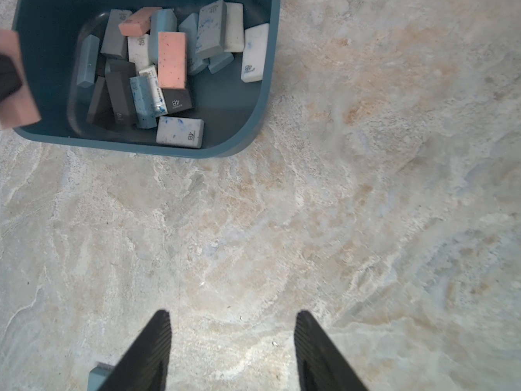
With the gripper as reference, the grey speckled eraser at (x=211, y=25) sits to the left.
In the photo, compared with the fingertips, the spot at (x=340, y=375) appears lower.
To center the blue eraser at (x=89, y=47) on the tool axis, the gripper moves 146 mm to the left and 78 mm up.
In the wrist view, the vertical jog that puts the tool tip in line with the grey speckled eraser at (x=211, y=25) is 96 mm up.
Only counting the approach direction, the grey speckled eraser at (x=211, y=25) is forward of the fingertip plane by 194 mm.
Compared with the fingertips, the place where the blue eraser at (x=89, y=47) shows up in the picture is higher.
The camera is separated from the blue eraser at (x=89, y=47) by 259 mm.
